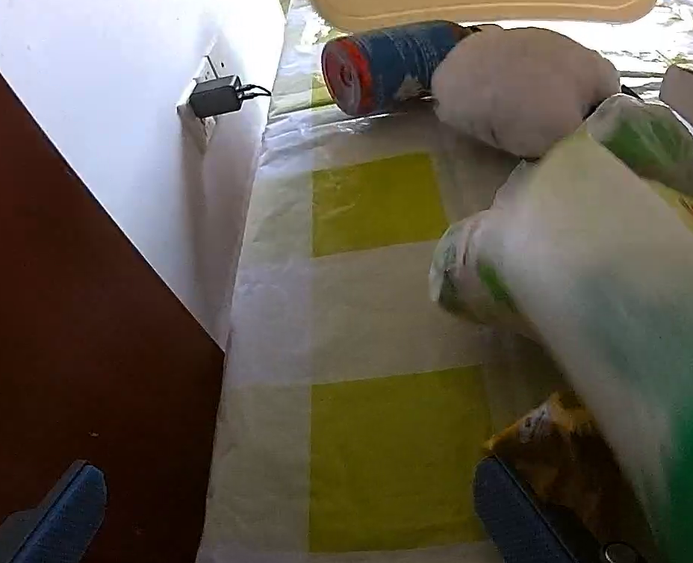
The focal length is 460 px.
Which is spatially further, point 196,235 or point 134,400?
point 196,235

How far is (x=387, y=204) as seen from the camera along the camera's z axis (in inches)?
8.47

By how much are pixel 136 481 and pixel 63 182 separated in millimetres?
119

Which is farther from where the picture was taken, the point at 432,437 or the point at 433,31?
the point at 433,31

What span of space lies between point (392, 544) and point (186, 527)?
10.6 cm

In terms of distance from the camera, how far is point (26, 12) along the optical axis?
29.8cm

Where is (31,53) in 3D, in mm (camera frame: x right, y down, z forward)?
(-274, -220, 310)

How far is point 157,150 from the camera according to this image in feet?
1.629

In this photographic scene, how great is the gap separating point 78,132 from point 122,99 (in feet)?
0.308

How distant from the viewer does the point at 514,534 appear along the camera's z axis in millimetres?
87

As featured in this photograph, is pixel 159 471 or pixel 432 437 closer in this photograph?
pixel 432 437

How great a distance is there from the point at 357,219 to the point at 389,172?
0.035 m

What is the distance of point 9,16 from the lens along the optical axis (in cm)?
27.8

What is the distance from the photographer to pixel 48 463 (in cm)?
11.7

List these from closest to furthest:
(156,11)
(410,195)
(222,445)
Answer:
(222,445)
(410,195)
(156,11)

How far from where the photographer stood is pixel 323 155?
252 millimetres

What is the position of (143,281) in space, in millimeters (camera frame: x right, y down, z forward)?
(-84, -1, 180)

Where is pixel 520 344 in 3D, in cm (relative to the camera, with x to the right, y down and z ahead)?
(6.2, 2.1, 15.5)

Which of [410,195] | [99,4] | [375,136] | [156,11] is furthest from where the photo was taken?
[156,11]

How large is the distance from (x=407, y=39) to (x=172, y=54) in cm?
46.2

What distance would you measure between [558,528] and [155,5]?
69.5 centimetres

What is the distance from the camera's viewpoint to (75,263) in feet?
0.470

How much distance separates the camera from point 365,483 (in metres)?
0.138
